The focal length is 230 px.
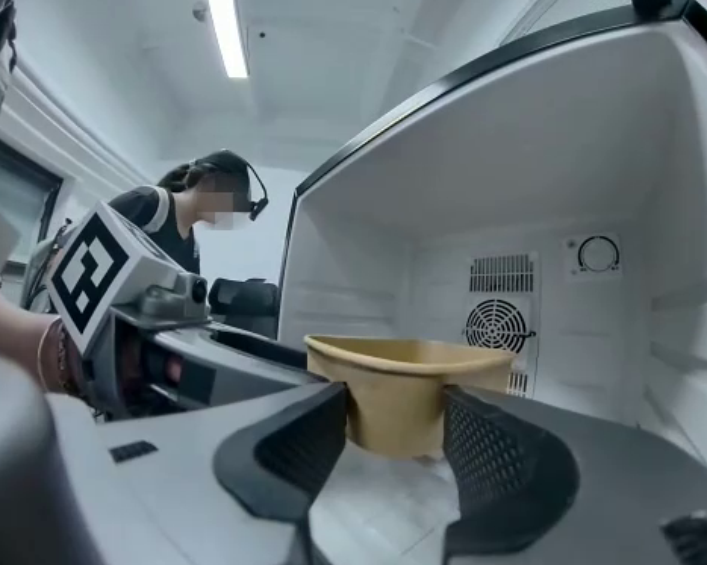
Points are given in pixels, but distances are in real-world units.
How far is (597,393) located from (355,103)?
3.389 m

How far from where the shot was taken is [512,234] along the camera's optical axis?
25.1 cm

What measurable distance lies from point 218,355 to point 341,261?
0.238 m

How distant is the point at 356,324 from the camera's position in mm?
351

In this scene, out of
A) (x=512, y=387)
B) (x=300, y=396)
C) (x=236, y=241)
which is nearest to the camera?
(x=300, y=396)

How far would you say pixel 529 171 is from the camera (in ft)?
0.450

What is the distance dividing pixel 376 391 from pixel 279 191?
290.3 cm

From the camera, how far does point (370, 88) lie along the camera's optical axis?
7.097ft

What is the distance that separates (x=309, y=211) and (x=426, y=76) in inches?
98.79

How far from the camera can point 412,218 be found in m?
0.281

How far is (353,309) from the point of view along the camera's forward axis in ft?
1.143

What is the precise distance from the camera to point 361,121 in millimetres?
2751

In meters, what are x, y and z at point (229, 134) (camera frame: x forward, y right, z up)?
(2.597, -1.698, 1.903)

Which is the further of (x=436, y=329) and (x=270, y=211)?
(x=270, y=211)

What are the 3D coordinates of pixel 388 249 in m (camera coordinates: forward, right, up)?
(0.371, 0.057, 0.055)

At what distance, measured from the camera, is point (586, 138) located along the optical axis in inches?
3.30

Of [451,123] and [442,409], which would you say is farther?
[451,123]

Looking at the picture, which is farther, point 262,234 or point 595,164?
point 262,234

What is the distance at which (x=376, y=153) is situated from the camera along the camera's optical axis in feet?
0.582

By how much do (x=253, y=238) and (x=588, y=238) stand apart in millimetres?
2781

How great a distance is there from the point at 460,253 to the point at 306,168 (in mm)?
2839

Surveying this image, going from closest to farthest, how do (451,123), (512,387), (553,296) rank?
(451,123) → (553,296) → (512,387)

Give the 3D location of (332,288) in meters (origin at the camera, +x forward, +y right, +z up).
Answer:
(0.328, -0.030, -0.009)
